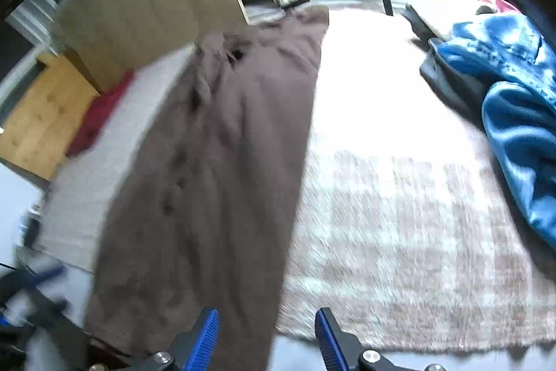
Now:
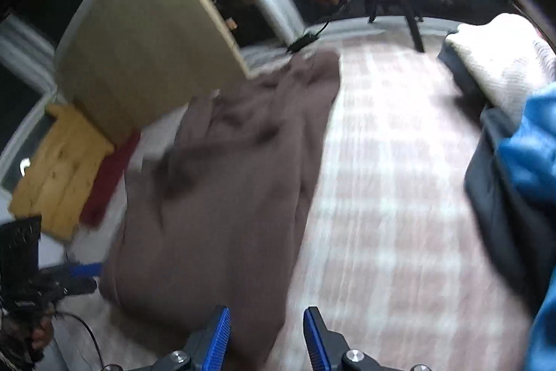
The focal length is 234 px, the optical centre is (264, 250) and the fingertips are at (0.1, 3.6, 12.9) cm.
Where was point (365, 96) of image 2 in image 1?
[348, 34]
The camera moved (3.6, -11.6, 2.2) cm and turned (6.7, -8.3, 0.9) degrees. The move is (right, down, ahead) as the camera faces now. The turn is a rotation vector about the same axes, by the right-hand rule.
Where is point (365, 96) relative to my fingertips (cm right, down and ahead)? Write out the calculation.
In image 1: (348, 34)
Lens distortion: too large to triangulate
Depth by eye ~ 21.0 cm
Right of the camera ~ 11.8 cm
Down from the camera ~ -17.9 cm
From the fingertips = (right, down, depth) - fingertips = (11.8, -17.9, 21.0) - (0.1, 3.6, 12.9) = (11.7, -21.5, 8.1) cm
Between the fingers? no
